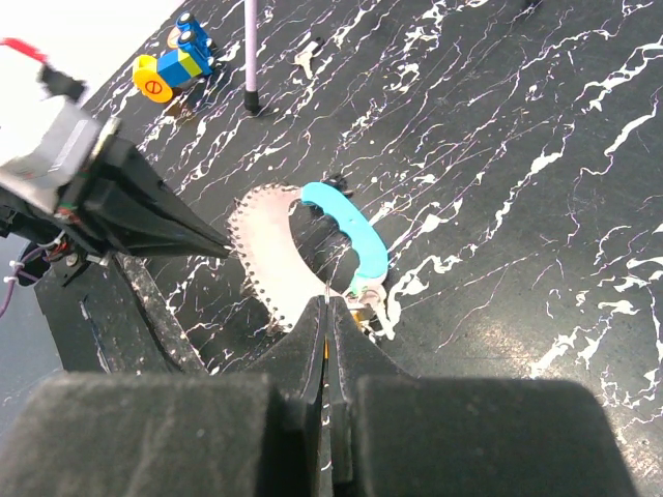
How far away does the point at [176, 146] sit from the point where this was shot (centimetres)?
Approx. 57.6 cm.
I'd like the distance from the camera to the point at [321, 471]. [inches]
Approx. 3.2 in.
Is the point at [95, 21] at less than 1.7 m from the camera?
Yes.
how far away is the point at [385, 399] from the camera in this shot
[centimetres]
Approx. 3.2 cm.
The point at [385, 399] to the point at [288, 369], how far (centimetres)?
Approx. 5.2 cm.
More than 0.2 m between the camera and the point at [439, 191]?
Yes.
